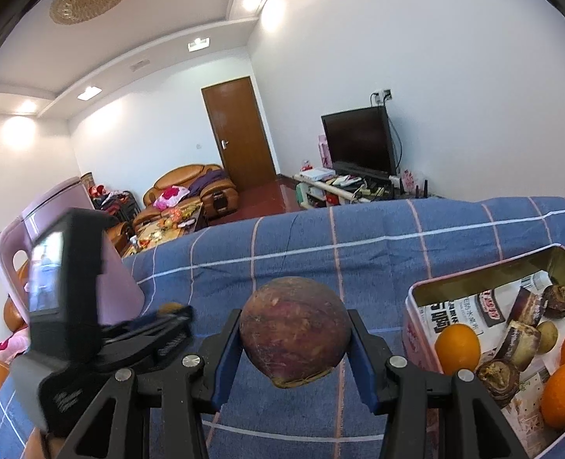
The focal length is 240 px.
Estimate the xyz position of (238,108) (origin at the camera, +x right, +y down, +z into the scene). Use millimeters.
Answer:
(-799, -2182, 3871)

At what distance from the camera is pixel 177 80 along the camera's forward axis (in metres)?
3.37

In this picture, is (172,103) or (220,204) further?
(172,103)

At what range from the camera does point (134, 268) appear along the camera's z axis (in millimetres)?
356

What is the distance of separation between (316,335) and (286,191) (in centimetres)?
360.7

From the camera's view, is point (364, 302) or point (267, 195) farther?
point (267, 195)

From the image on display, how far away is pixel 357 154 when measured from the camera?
1.64m

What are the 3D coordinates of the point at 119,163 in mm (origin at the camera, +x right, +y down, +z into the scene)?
(-2900, -1252, 3442)

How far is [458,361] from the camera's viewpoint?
4.04 inches

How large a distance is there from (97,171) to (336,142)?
4114 millimetres

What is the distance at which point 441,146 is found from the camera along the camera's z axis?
104.5 cm

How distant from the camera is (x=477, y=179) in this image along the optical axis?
34.61 inches

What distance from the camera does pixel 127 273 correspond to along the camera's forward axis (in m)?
0.30

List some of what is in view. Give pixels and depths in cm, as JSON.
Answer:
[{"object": "rectangular pink metal tin", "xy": [415, 335], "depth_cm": 12.7}, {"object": "large round purple-brown fruit", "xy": [294, 337], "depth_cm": 8.0}]

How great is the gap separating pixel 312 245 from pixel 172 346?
16.6cm

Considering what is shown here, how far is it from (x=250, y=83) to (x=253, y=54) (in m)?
0.58

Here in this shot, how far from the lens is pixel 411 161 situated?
1.32m

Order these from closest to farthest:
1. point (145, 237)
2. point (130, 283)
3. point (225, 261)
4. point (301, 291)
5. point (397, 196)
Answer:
1. point (301, 291)
2. point (225, 261)
3. point (130, 283)
4. point (397, 196)
5. point (145, 237)
